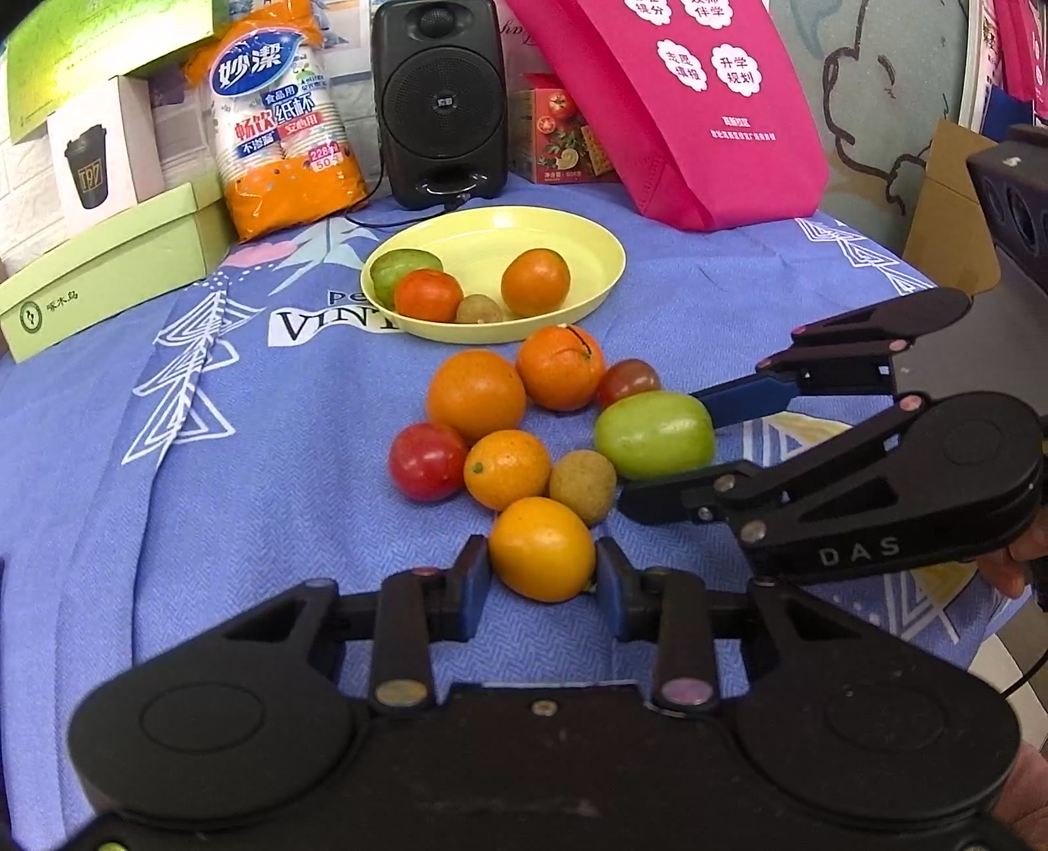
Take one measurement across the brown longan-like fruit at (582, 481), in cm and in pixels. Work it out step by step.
Physical span ~ 2.6 cm
Opposite edges: (556, 461), (613, 504)
Span in pixels = sqrt((613 - 556)**2 + (504 - 461)**2) = 71 px
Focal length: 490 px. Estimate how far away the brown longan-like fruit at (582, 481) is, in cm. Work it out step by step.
Depth = focal length * physical span / span in pixels = 490 * 2.6 / 71 = 17.9 cm
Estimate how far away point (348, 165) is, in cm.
41.7
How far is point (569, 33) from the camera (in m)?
0.36
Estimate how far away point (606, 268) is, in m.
0.33
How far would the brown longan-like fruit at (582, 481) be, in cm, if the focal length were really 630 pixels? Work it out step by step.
Depth = focal length * physical span / span in pixels = 630 * 2.6 / 71 = 23.1 cm
